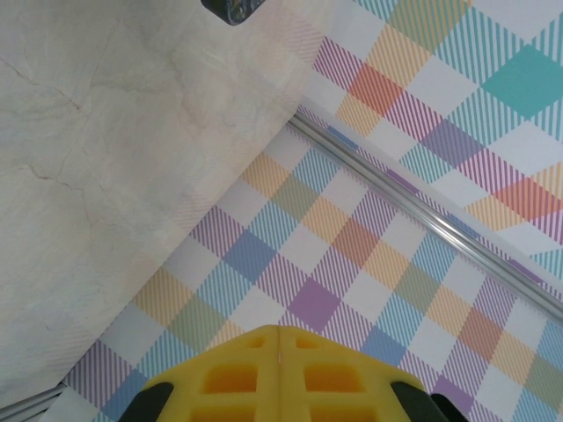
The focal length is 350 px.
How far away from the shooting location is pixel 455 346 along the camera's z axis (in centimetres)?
76.9

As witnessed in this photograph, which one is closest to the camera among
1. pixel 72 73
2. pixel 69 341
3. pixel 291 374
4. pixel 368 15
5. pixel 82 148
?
pixel 291 374

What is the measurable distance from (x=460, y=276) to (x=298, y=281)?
1.310 feet

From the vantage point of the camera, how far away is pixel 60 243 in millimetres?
294

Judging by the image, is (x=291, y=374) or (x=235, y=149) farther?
(x=235, y=149)

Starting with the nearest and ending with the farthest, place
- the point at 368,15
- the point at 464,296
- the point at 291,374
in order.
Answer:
the point at 291,374 → the point at 368,15 → the point at 464,296

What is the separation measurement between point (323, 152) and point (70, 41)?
729 millimetres

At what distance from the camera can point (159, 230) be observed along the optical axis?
512 mm

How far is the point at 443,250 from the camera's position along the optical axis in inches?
33.08

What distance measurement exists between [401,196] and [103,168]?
720mm

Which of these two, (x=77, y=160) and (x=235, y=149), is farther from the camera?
(x=235, y=149)

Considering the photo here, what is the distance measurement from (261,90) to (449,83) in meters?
0.31

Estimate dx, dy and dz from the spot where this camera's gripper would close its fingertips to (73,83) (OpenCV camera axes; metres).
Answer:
(-0.117, -0.109, 0.103)

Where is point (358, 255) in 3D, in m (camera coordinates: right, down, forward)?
(0.191, 0.101, 0.803)

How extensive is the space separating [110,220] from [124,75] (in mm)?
169

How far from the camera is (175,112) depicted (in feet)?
1.05

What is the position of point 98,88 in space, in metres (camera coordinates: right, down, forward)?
(-0.112, -0.078, 0.215)

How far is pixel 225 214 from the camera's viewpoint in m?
0.78

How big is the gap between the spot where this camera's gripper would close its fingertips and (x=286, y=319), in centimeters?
66.6

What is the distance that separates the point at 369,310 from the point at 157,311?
1.478 feet

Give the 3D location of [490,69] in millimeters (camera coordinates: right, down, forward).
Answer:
(315, -210, 502)

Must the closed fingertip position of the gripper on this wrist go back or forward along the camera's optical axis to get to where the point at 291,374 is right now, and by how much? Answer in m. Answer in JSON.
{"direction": "back", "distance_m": 0.028}

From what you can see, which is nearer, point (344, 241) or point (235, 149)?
point (235, 149)

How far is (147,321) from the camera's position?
683 mm

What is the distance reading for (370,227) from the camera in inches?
32.68

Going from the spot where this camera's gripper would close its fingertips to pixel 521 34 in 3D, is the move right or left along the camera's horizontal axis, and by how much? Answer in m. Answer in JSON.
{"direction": "right", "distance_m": 0.319}

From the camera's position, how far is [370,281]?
787 mm
